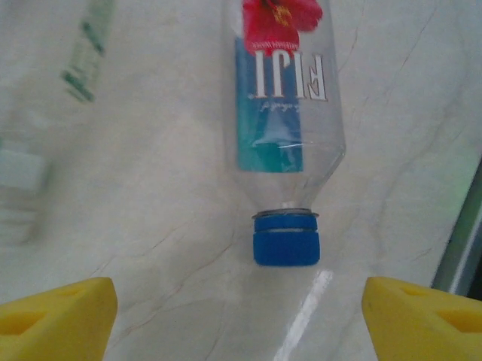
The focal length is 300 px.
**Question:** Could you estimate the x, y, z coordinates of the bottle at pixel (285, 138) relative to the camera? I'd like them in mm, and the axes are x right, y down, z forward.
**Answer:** (21, -19, 130)

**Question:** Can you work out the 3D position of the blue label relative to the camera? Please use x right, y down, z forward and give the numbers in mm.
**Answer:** (15, -16, 130)

